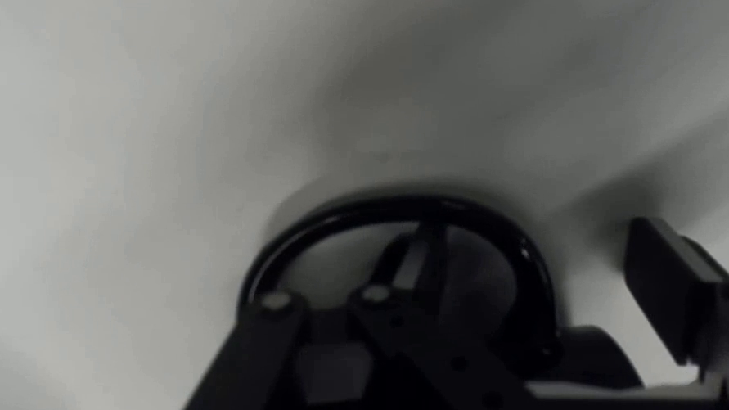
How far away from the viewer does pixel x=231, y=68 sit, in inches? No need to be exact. 6 in
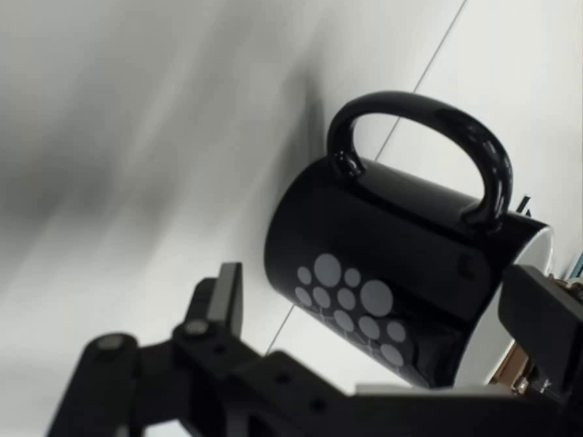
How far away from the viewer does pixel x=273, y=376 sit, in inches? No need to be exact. 4 in
